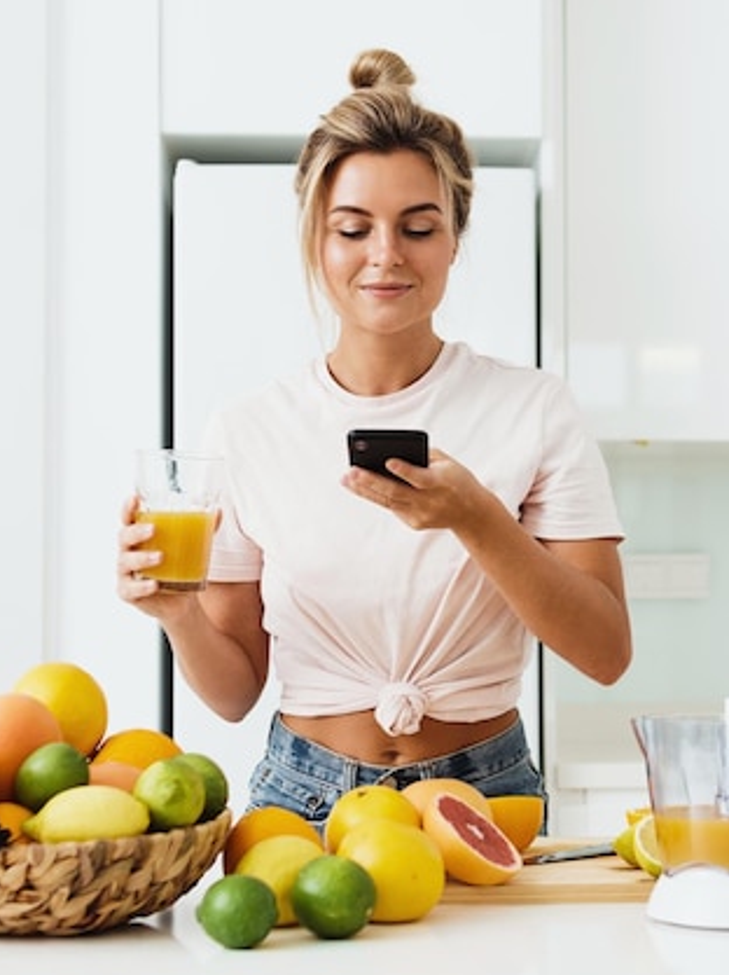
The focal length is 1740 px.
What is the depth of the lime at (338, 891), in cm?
121.3
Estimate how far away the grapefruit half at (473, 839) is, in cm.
138.1
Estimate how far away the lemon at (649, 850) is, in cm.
141.4
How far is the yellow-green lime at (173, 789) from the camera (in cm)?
123.2
